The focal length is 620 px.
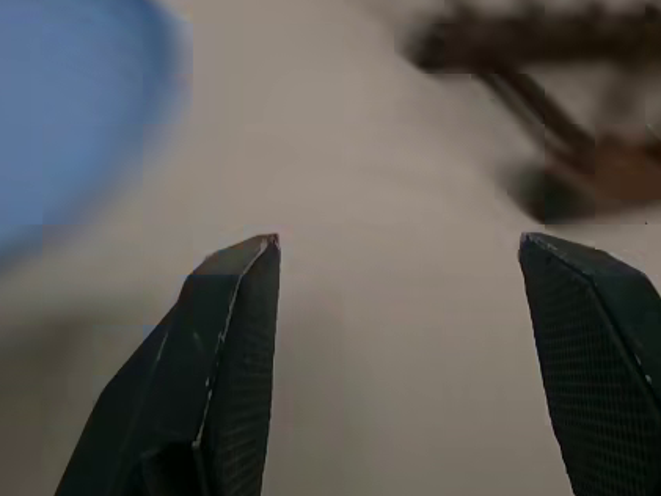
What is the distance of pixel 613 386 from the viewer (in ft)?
0.231

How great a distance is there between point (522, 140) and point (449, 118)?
1.20 inches

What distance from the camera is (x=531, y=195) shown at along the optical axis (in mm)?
223

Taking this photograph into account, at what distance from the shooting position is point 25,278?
15.8 cm

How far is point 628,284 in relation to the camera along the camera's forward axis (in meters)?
0.076

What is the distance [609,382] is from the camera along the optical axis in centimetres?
7.1

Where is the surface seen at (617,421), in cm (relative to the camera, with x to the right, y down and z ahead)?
(3.2, 1.9, 7.0)

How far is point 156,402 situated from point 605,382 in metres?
0.050

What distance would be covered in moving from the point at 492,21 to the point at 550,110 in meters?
0.068

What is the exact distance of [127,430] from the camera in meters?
0.063

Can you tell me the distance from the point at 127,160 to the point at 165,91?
0.038 m

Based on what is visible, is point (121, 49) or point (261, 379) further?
point (121, 49)

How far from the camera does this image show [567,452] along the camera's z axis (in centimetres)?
8.5

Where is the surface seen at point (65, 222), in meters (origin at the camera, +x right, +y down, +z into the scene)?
(-0.071, -0.007, 0.168)

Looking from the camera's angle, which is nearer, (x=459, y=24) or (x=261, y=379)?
(x=261, y=379)

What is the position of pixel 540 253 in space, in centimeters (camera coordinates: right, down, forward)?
(3.2, 0.1, 9.5)

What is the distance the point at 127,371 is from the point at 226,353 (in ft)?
0.035

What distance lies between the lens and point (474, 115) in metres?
0.254

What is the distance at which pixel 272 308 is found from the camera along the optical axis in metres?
0.093
